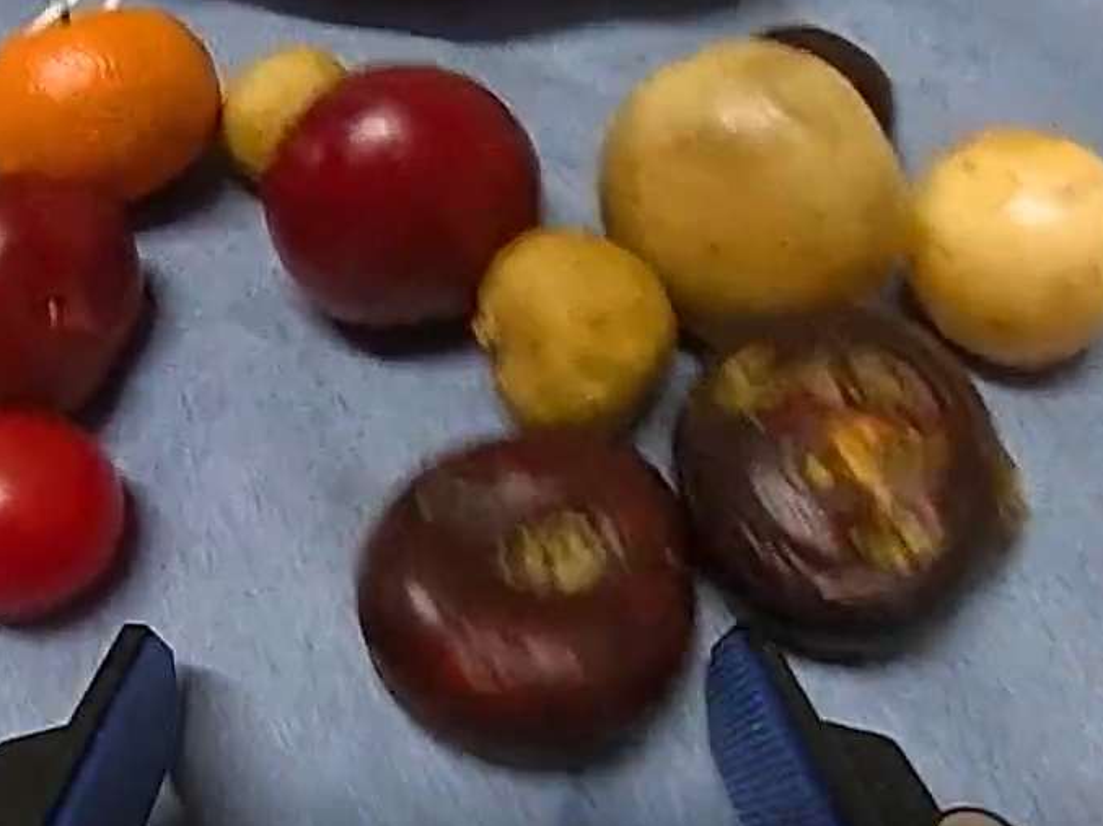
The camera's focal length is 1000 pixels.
With a dark bar growing down from the image's top, would the tan fruit at pixel x=748, y=171 stay uncovered longer than the green-yellow fruit at pixel x=575, y=326?
Options: yes | no
=> no
If you crop this photo from the bottom edge upward, is the green-yellow fruit at pixel x=575, y=326 the last of the two to be cut away, compared with the dark red fruit at pixel x=403, y=178?
Options: no | yes
=> no
Suppose something hits the green-yellow fruit at pixel x=575, y=326 on the side next to the dark red fruit at pixel x=403, y=178. Does the green-yellow fruit at pixel x=575, y=326 move right or left in the image?
Options: right | left
=> right
If this photo were cut into a left photo and a right photo, which one, left or right, would the tan fruit at pixel x=748, y=171 mostly fit into?
Options: left | right
=> right
In a mirrored copy of this image, which would be further right, the tan fruit at pixel x=748, y=171 or the green-yellow fruit at pixel x=575, y=326?
Options: the green-yellow fruit | the tan fruit
=> the green-yellow fruit
